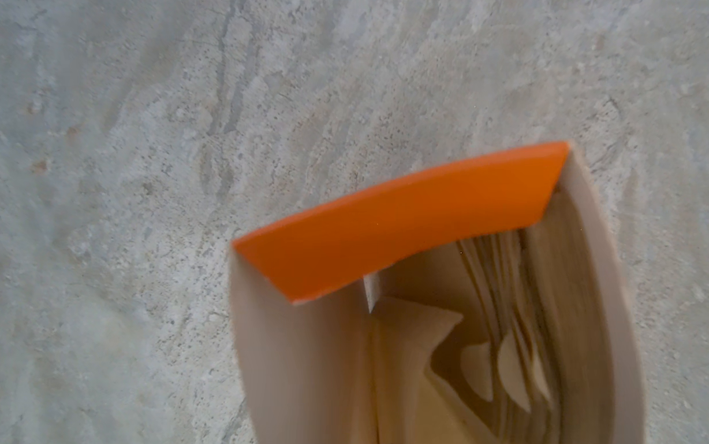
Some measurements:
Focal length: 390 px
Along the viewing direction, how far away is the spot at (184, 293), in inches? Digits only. 8.1
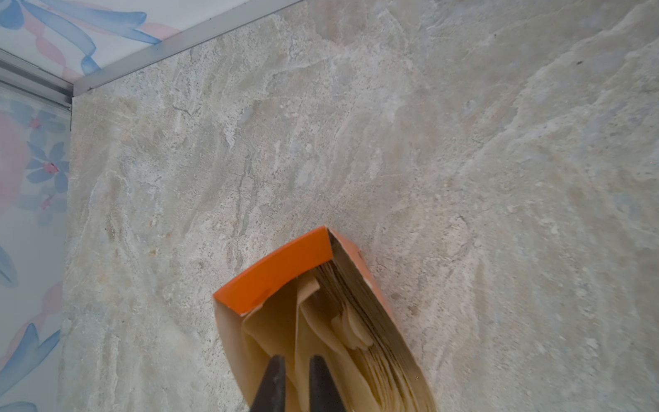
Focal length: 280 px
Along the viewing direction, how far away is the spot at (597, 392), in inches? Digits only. 6.6
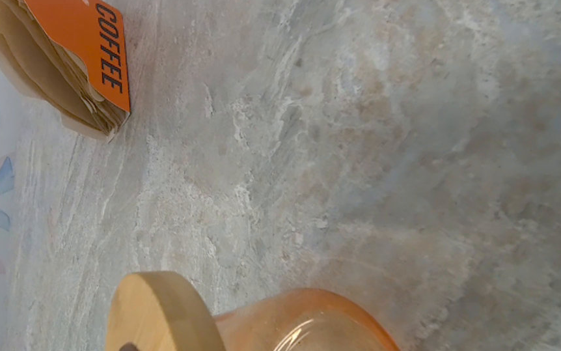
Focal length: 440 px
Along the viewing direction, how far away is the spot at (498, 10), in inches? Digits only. 7.2
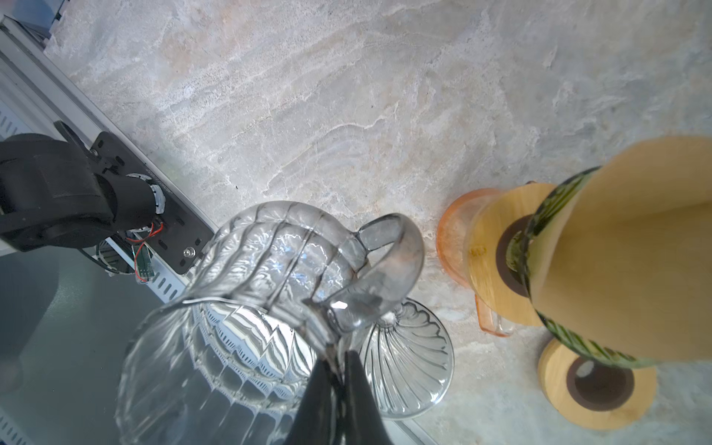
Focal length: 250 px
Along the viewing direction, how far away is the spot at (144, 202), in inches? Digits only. 11.8
